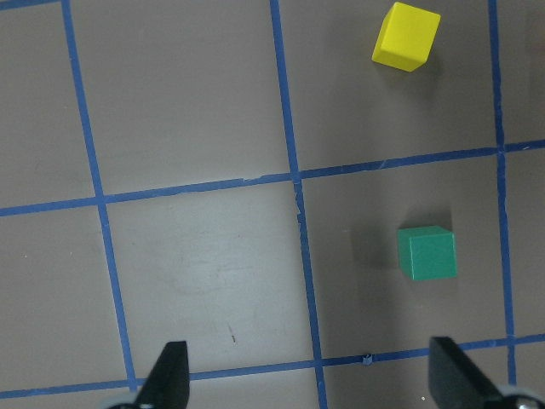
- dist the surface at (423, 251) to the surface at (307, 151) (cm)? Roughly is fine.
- Approximately 17cm.
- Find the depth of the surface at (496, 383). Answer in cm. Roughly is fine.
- 50cm.
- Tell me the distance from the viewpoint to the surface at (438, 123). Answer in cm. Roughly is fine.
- Close to 46cm.
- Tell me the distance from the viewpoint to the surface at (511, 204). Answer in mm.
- It's about 471mm away.
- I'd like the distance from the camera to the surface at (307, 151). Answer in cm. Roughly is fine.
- It's about 47cm away.
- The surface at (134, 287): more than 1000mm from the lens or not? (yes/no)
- No
